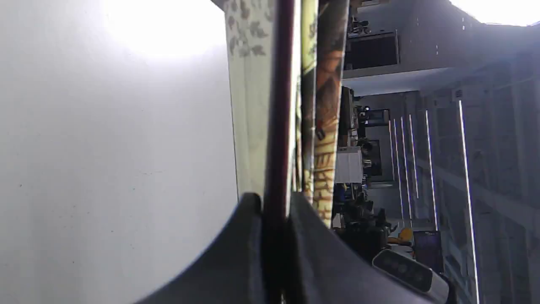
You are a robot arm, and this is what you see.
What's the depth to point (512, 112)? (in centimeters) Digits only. 445
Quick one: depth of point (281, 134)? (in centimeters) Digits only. 10
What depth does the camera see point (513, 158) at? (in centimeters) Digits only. 447
